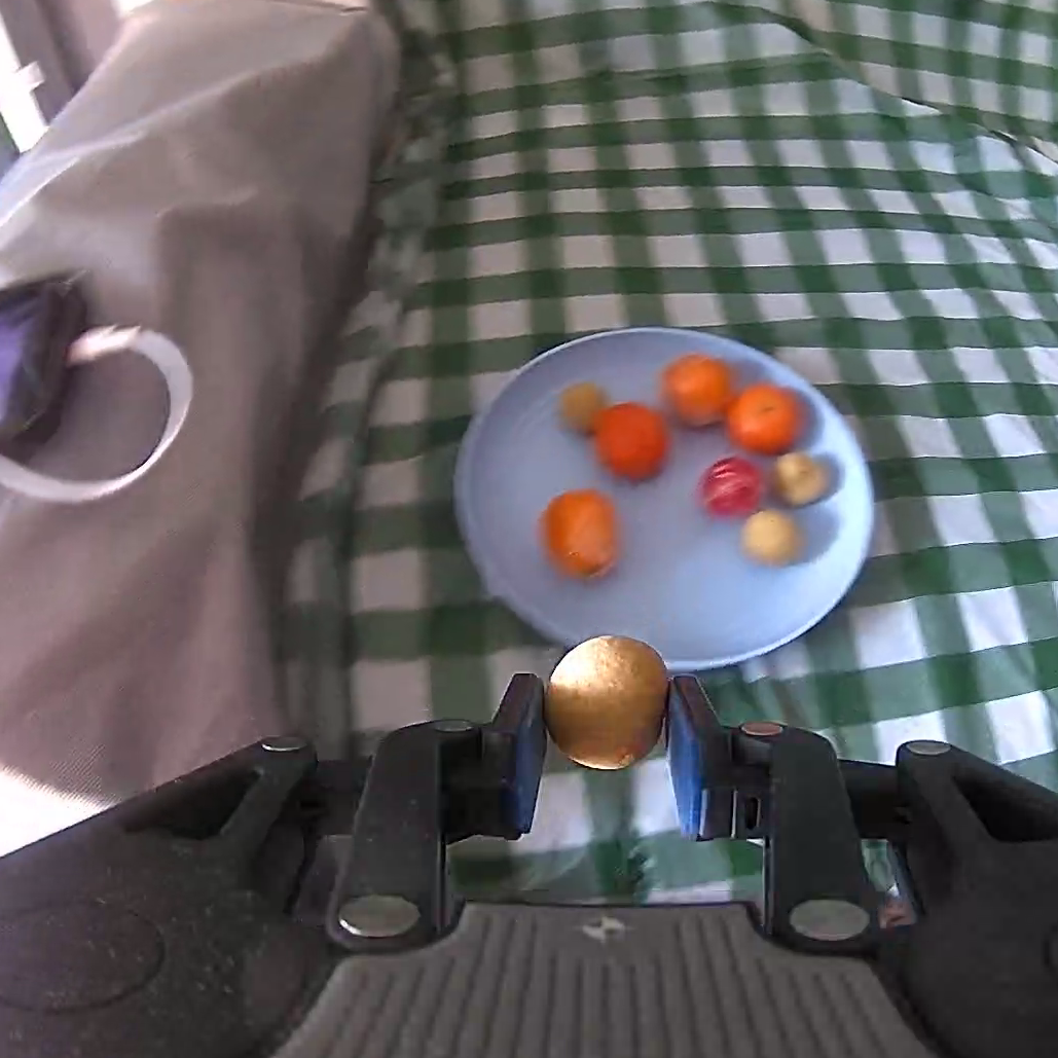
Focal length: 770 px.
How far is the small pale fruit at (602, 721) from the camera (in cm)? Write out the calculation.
Real size ≈ 2.4 cm
Edge pixels: (596, 768), (614, 637)
Size in pixels = √((614 − 596)² + (768 − 637)²) = 132 px
Depth = focal length × real size / size in pixels = 770 × 2.4 / 132 = 14.0 cm
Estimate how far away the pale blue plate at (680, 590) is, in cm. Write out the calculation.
Real size ≈ 19.4 cm
Edge pixels: (459, 449), (868, 542)
Size in pixels = √((868 − 459)² + (542 − 449)²) = 419 px
Depth = focal length × real size / size in pixels = 770 × 19.4 / 419 = 35.7 cm
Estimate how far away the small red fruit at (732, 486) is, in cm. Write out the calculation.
Real size ≈ 2.9 cm
Edge pixels: (699, 486), (762, 486)
Size in pixels = 762 − 699 = 63 px
Depth = focal length × real size / size in pixels = 770 × 2.9 / 63 = 35.4 cm
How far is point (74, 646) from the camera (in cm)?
19.2
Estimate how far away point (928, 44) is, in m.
0.553
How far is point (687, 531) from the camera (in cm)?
35.9
